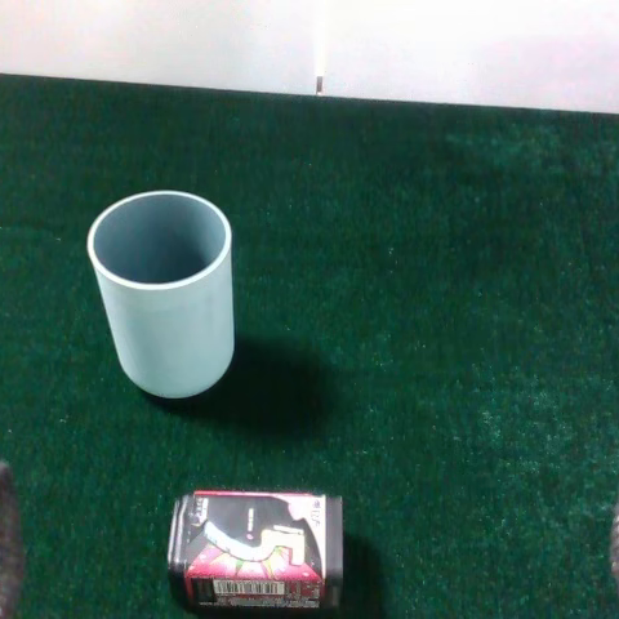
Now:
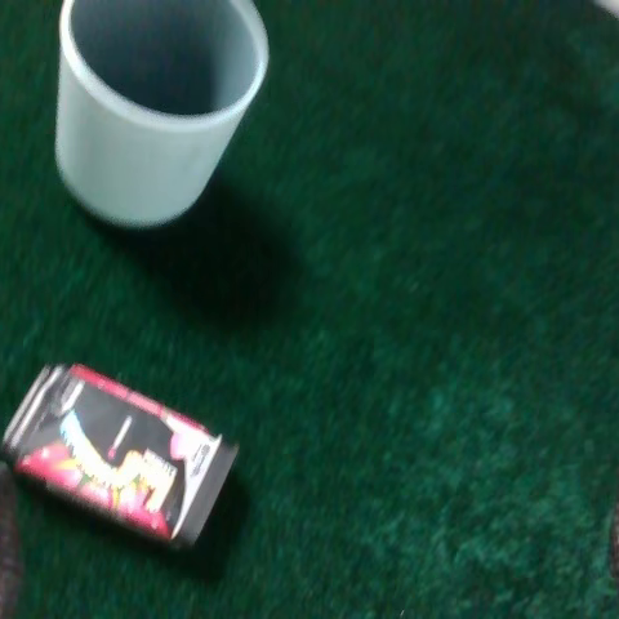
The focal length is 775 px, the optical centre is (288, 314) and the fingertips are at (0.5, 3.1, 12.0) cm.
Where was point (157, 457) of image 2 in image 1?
[284, 525]
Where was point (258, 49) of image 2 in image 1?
[219, 214]
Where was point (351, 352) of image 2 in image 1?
[400, 411]
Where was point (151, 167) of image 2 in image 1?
[186, 325]
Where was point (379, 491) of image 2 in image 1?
[478, 501]
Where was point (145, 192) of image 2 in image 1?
[191, 352]
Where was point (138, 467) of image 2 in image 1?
[274, 538]
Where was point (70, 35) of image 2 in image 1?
[99, 261]
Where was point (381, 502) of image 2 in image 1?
[484, 508]
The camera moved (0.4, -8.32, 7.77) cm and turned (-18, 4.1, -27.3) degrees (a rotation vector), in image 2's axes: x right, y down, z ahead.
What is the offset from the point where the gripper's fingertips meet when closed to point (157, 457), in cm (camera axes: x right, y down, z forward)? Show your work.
In image 1: (284, 525)
Lens distortion: small
Corrected for the turn = (284, 525) rotated by (18, -4.1, 27.3) degrees = (193, 248)
Parallax in y = 248 − 457 = -209 px
Pixels from centre = 248 − 314 = -66 px
Depth = (focal length × move down − pixels from centre × move ahead) / parallax = (775 × (-8.32) − (-66) × 7.77) / (-209) = (-6448 − (-512.82)) / (-209) = -5935.18 / (-209) = 28.4 cm
Right of the camera = (x − centre x) × depth / focal length = (157 − 288) × 28.4 / 775 = -4.8 cm
Down from the camera = (y − centre y) × depth / focal length = (457 − 314) × 28.4 / 775 = 5.2 cm
Offset = (right, down, depth) − fingertips = (-4.8, 5.2, 28.4) − (0.5, 3.1, 12.0) = (-5.3, 2.1, 16.4) cm
Between the fingers? no
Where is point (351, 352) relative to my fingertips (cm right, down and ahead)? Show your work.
In image 1: (400, 411)
Lens distortion: small
Corrected for the turn = (400, 411) rotated by (18, -4.1, 27.3) degrees = (346, 202)
Parallax in y = 202 − 352 = -150 px
Pixels from centre = 202 − 314 = -112 px
Depth = (focal length × move down − pixels from centre × move ahead) / parallax = (775 × (-8.32) − (-112) × 7.77) / (-150) = (-6448 − (-870.24)) / (-150) = -5577.76 / (-150) = 37.2 cm
Right of the camera = (x − centre x) × depth / focal length = (351 − 288) × 37.2 / 775 = 3.0 cm
Down from the camera = (y − centre y) × depth / focal length = (352 − 314) × 37.2 / 775 = 1.8 cm
Offset = (right, down, depth) − fingertips = (3.0, 1.8, 37.2) − (0.5, 3.1, 12.0) = (2.5, -1.3, 25.2) cm
Between the fingers? no
